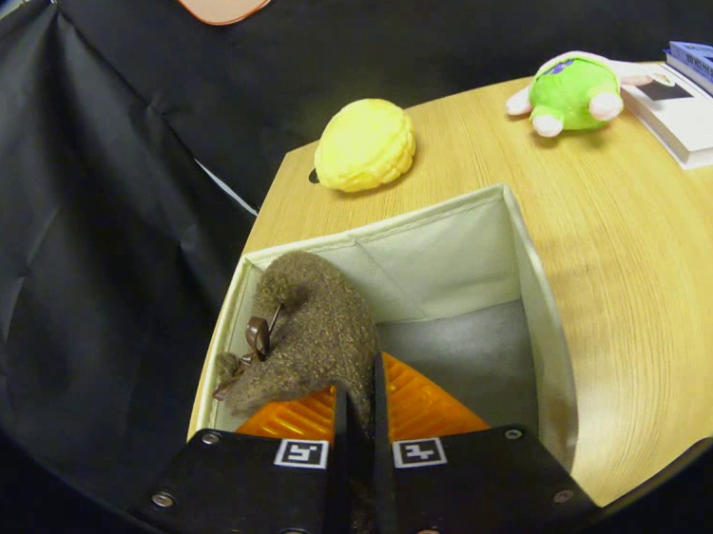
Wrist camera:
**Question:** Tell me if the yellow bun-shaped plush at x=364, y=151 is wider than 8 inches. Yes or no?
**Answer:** No.

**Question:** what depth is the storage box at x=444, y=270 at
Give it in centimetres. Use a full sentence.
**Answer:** From where the picture was taken, the storage box at x=444, y=270 is about 20 centimetres away.

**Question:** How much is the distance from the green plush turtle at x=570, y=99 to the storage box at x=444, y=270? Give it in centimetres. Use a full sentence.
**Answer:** The straight-line distance between the green plush turtle at x=570, y=99 and the storage box at x=444, y=270 is 30 centimetres.

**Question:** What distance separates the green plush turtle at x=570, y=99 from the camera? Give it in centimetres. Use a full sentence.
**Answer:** From where the picture was taken, the green plush turtle at x=570, y=99 is about 28 centimetres away.

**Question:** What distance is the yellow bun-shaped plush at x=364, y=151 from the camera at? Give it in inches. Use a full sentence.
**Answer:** In this image, the depth of the yellow bun-shaped plush at x=364, y=151 is roughly 16 inches.

